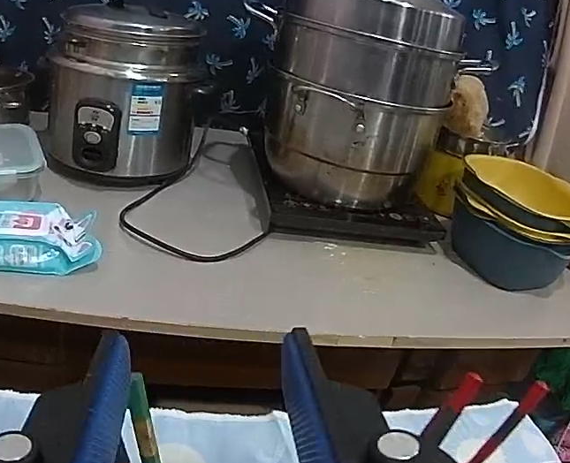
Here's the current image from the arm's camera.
<question>Checking: how far is point [498, 313] from my camera right now? Reply in plain English.</question>
<answer>From where the picture was taken, point [498, 313] is about 723 mm away.</answer>
<question>which is nearer, point [513, 125] or point [76, 418]
Reply in plain English.</question>
<answer>In this photo, of point [513, 125] and point [76, 418], the one closer to the camera is point [76, 418].</answer>
<question>how far away is point [498, 242] from the camera in this shot
Reply in plain English.</question>
<answer>The depth of point [498, 242] is 751 mm.</answer>
<question>Is point [91, 317] or point [321, 273] the nearer one? Reply in plain English.</question>
<answer>Of the two, point [91, 317] and point [321, 273], the one nearest the camera is point [91, 317].</answer>
<question>For this image, determine the depth of point [209, 158]. Reply in plain English.</question>
<answer>Relative to the camera, point [209, 158] sits at a depth of 998 mm.</answer>
<question>Judging from the image, how far is point [76, 418] from point [498, 242]? Reply in plain English.</question>
<answer>Point [498, 242] lies at a distance from point [76, 418] of about 749 mm.</answer>
<question>need distance point [498, 313] to point [209, 158]
Reply in plain English.</question>
<answer>Measured in 3D, the distance from point [498, 313] to point [209, 158] is 579 mm.</answer>
<question>What's the distance between point [91, 317] and point [321, 273]? Reply in plain English.</question>
<answer>The estimated distance from point [321, 273] to point [91, 317] is 308 mm.</answer>
